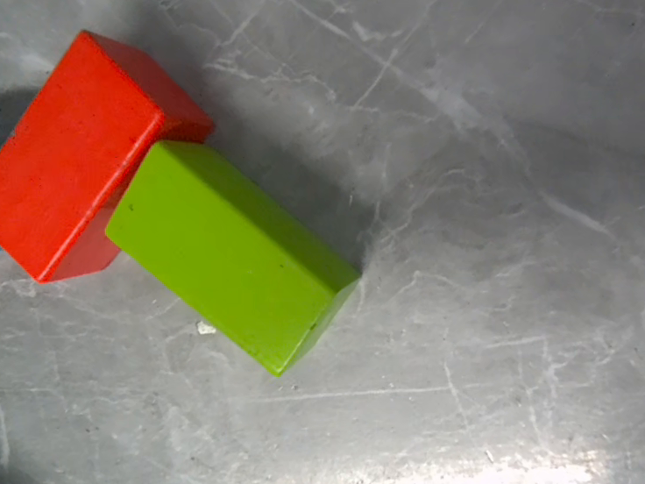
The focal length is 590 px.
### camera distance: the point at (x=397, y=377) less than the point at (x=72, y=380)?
Yes.

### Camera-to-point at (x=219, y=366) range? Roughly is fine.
From the viewpoint of this photo, the point at (x=219, y=366) is 200 mm away.

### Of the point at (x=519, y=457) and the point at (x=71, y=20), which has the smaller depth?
Between the point at (x=519, y=457) and the point at (x=71, y=20), the one more in the foreground is the point at (x=519, y=457).

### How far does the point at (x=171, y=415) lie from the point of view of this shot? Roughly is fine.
The point at (x=171, y=415) is at a depth of 206 mm.

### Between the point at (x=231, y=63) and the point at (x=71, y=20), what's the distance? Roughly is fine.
The estimated distance from the point at (x=71, y=20) to the point at (x=231, y=63) is 52 mm.

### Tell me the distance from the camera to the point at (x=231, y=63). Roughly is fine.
The point at (x=231, y=63) has a depth from the camera of 191 mm.

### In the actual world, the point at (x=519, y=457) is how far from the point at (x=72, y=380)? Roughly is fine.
A straight line from the point at (x=519, y=457) to the point at (x=72, y=380) would be 154 mm long.

